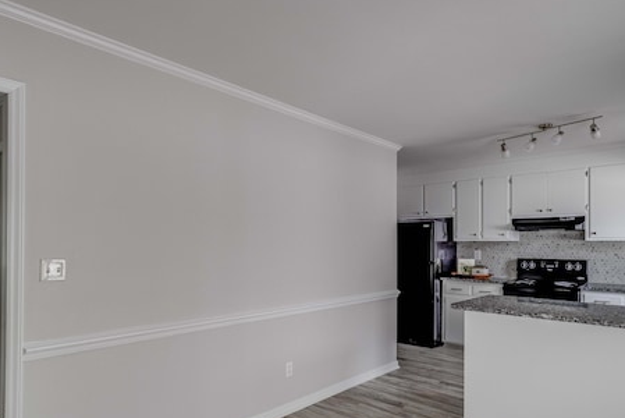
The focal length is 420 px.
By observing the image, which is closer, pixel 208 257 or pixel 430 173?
pixel 208 257

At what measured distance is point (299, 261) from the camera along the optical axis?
3526 mm

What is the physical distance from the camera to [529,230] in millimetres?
5473

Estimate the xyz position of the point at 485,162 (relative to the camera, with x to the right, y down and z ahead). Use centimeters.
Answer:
(229, -60, 567)

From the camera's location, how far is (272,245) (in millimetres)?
3292

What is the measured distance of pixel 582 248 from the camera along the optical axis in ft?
17.1

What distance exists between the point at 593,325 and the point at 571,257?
3017 millimetres

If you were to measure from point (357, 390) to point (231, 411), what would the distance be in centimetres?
141

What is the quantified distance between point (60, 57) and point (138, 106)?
1.47 feet

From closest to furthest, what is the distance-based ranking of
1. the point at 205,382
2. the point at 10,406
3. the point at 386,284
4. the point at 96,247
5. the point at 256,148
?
the point at 10,406
the point at 96,247
the point at 205,382
the point at 256,148
the point at 386,284

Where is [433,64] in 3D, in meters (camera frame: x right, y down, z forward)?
(0.77, -0.90, 2.75)

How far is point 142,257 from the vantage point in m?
2.48

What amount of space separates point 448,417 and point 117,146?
3.11 metres

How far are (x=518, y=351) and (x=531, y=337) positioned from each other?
14 cm

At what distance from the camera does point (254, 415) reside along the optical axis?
3034 mm

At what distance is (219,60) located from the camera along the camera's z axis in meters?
2.66

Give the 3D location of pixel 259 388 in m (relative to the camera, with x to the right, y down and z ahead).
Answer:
(-0.41, 1.38, 3.10)

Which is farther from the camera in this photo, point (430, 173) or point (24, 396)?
point (430, 173)

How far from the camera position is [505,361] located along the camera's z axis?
2.97 metres

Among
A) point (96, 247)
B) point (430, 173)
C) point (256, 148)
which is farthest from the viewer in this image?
point (430, 173)

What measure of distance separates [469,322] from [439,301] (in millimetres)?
2631

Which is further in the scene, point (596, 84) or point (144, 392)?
point (596, 84)

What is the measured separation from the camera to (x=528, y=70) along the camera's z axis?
9.27 feet
